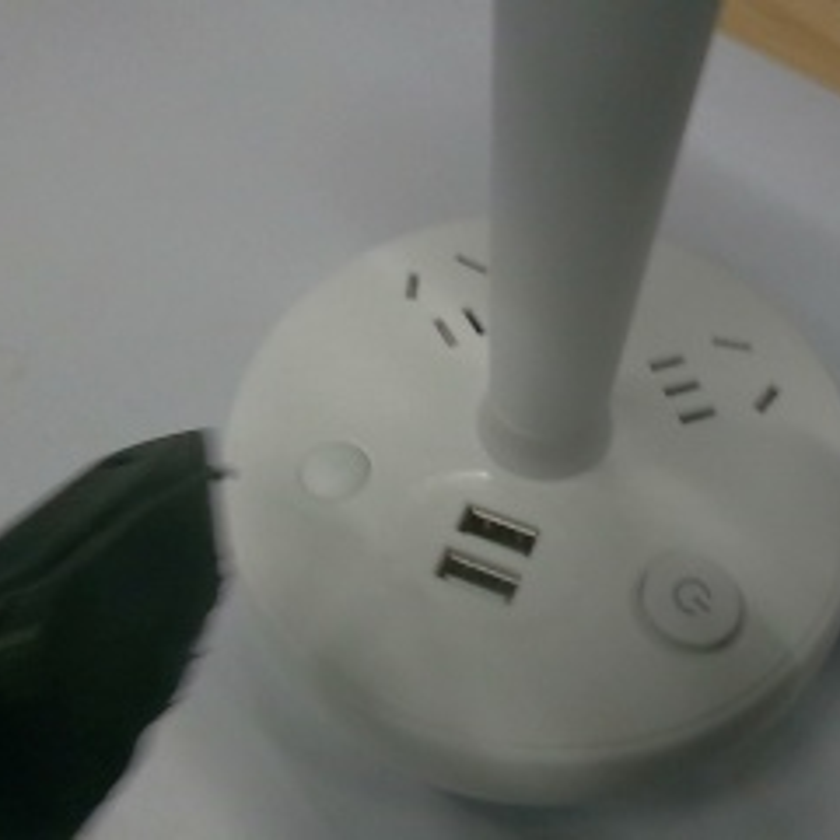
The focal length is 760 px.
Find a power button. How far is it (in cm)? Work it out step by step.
Pixel: (687, 589)
Edge pixels: (651, 562), (728, 639)
Span in the image = sqrt((728 - 651)^2 + (639 - 562)^2) = 109 px
Actual span: about 1.6 cm
Distance = focal length * actual span / span in the image = 760 * 1.6 / 109 = 11.2 cm
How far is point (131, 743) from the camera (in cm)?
6.9
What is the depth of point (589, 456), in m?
0.13
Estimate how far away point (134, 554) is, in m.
0.07
